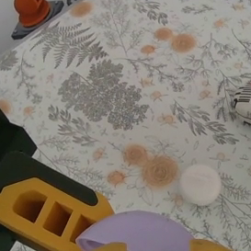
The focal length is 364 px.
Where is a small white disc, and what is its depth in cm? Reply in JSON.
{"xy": [200, 183], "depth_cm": 41.4}
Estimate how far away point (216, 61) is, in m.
0.54
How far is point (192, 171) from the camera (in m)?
0.42
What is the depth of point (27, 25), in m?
0.71
